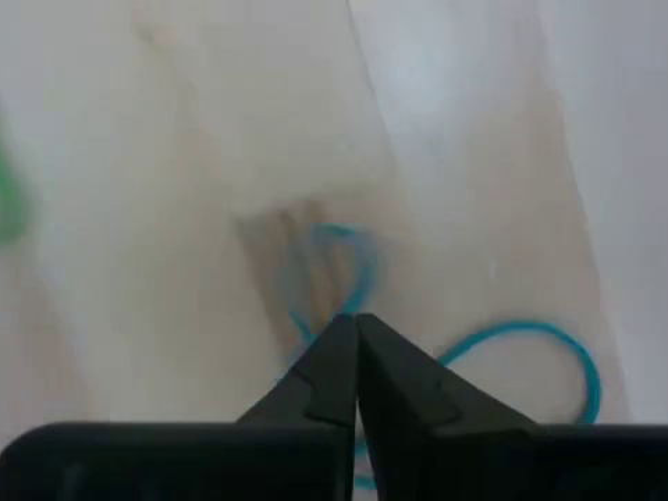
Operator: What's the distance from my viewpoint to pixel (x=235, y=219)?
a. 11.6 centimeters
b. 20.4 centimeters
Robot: a
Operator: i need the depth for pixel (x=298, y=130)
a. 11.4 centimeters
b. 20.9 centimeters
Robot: a
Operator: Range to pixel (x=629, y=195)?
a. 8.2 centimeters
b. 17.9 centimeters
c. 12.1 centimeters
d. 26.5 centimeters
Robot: c
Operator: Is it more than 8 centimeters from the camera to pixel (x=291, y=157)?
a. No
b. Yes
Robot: b
